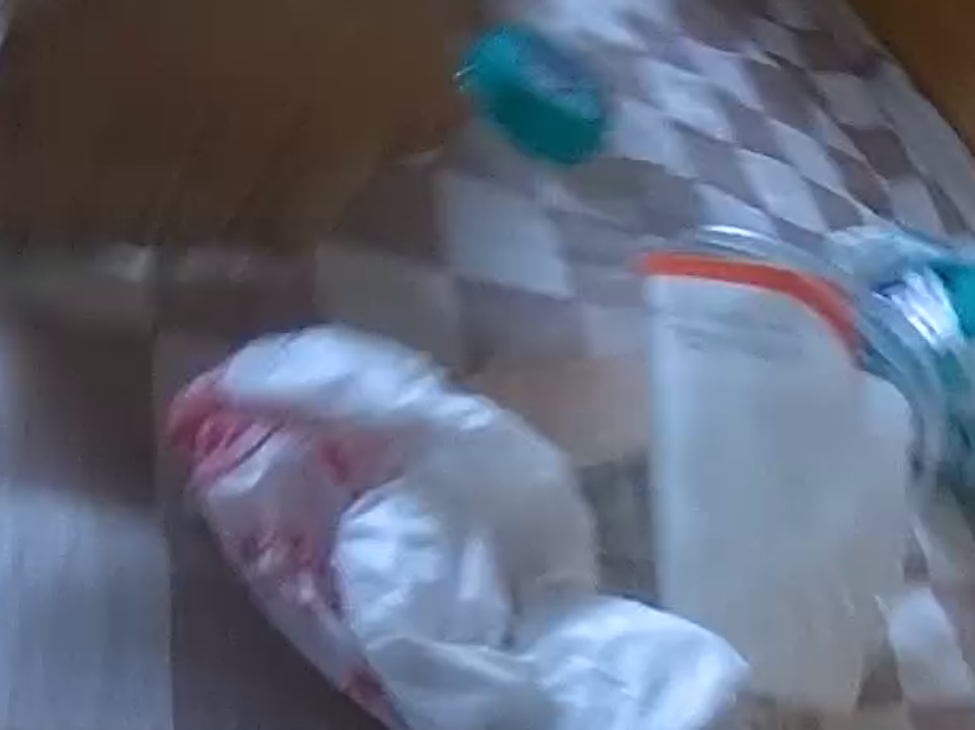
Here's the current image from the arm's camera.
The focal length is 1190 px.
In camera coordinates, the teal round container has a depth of 33.2 cm.
